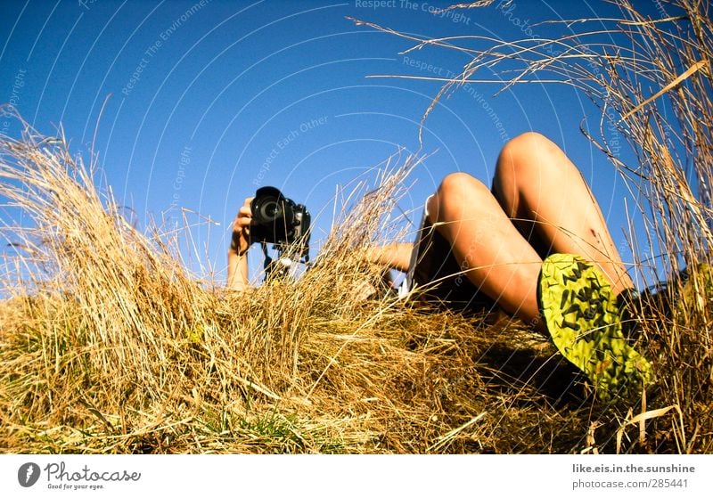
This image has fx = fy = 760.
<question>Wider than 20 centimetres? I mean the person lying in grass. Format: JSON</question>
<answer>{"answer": true}</answer>
